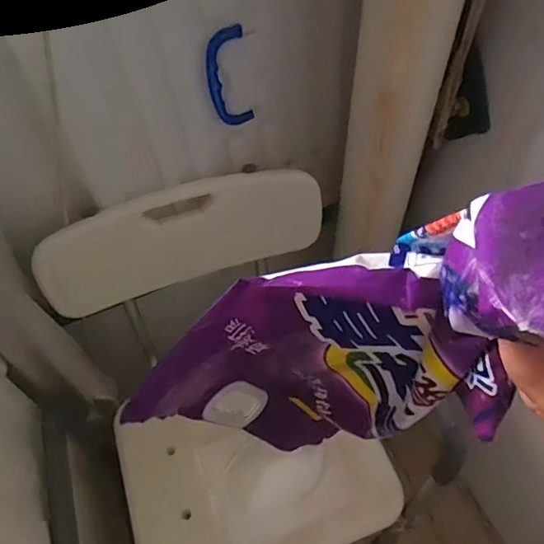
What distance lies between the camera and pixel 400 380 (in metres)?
0.47

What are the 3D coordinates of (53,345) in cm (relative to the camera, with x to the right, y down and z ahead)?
(-31.0, 10.5, 69.8)

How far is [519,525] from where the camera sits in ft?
3.44

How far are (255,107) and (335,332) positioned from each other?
380 millimetres

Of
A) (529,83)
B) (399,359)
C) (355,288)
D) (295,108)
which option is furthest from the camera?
(295,108)

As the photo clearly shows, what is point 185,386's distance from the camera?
1.568 ft

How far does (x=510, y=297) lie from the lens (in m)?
0.20

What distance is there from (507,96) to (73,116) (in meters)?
0.52

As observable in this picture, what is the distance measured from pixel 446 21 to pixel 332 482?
1.914 feet

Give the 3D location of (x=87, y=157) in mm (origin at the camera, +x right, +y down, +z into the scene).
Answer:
(-231, -143, 614)

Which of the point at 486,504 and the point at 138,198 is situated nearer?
the point at 138,198

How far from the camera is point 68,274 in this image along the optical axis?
2.240ft

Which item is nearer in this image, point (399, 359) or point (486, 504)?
point (399, 359)

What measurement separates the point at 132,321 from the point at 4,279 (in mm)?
254

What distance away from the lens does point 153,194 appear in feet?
2.25

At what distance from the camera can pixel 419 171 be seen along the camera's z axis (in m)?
0.75

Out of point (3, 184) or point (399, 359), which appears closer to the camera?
point (399, 359)

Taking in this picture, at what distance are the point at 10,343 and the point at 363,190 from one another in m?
0.52

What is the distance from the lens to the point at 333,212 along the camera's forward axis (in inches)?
34.91

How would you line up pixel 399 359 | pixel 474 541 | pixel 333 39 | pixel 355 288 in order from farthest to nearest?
pixel 474 541 → pixel 333 39 → pixel 399 359 → pixel 355 288

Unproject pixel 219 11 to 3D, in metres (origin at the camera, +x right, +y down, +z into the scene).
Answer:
(-0.059, -0.296, 0.556)

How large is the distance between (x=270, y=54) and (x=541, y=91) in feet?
1.05

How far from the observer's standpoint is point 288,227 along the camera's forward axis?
0.76 m
